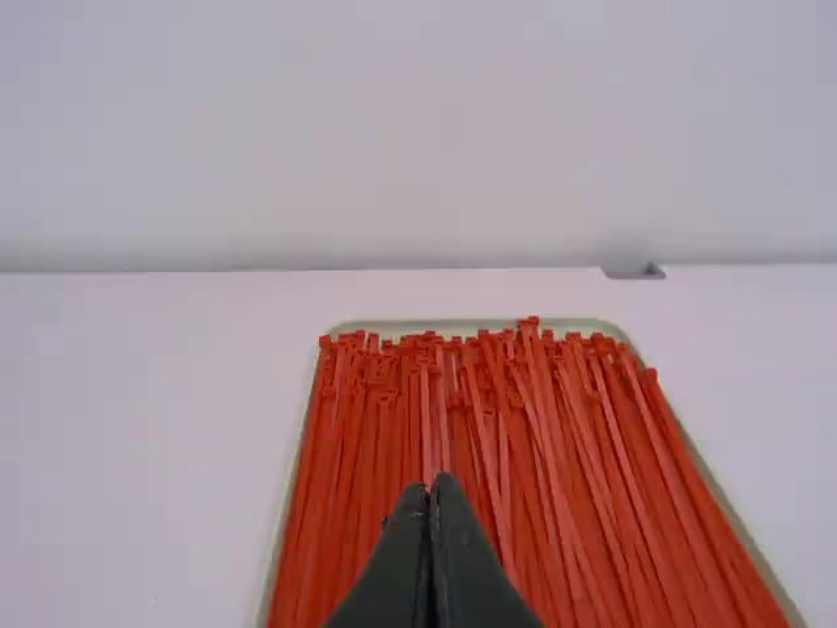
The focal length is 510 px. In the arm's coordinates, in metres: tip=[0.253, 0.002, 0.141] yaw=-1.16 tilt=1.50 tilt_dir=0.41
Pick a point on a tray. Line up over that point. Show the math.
Tray: at (459, 325)
Going straight down, the gripper lands: below the image
Offset right in the image ≈ 0.024 m
Offset up in the image ≈ 0.329 m
Image right, in the arm's axes = (cos(yaw), sin(yaw)) = (cos(-1.16), sin(-1.16)) = (0.399, -0.917)
Image up, in the arm's axes = (-sin(yaw), cos(yaw)) = (0.917, 0.399)
Move = offset right · image right + offset up · image up = 0.024 · (0.399, -0.917) + 0.329 · (0.917, 0.399) = (0.311, 0.109) m
Goal = tip + move = (0.253, 0.002) + (0.311, 0.109) = (0.564, 0.111) m
Distance to move = √(0.311² + 0.109²) = 0.330 m
Already lined up (within 0.02 m)? 0.330 ≥ 0.02, so no
